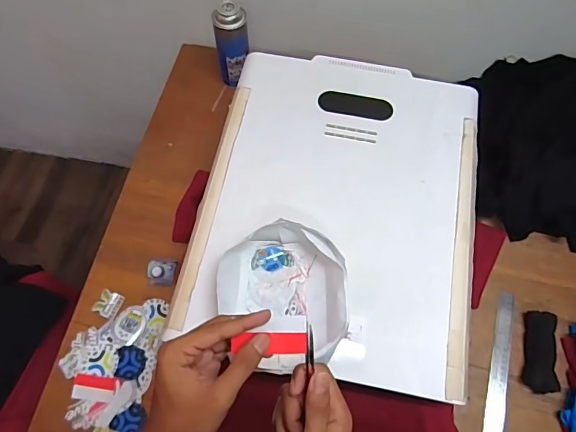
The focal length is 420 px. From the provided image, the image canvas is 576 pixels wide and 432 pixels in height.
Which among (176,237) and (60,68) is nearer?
(176,237)

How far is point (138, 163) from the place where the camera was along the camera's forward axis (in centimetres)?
83.8

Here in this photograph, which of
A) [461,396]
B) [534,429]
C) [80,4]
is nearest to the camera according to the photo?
[461,396]

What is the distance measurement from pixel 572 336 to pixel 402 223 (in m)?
0.36

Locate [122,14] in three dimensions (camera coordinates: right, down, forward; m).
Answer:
(-0.656, -0.801, 1.682)

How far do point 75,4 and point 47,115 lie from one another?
0.44 m

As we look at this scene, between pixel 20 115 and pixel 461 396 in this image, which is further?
pixel 20 115

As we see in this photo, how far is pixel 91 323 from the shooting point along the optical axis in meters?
0.70

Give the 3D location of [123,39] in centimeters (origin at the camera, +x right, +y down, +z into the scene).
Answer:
(-66.4, -71.4, 171.6)

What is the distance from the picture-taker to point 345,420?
384 millimetres

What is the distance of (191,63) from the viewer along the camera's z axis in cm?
95.3

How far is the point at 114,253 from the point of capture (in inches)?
29.49

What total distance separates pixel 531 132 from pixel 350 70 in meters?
0.35

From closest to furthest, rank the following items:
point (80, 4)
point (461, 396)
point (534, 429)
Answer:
point (461, 396)
point (534, 429)
point (80, 4)

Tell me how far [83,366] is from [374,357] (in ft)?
1.51

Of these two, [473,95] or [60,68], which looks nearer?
[473,95]

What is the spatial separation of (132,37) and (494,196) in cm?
155.5

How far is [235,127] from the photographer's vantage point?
67.8 centimetres

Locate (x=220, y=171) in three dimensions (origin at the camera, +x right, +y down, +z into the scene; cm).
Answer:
(-10.3, -6.9, 64.8)

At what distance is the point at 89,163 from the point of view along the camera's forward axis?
175.0 centimetres

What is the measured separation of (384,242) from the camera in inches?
24.31

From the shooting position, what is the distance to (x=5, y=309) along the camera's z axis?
1.03 meters

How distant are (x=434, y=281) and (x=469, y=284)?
0.154ft
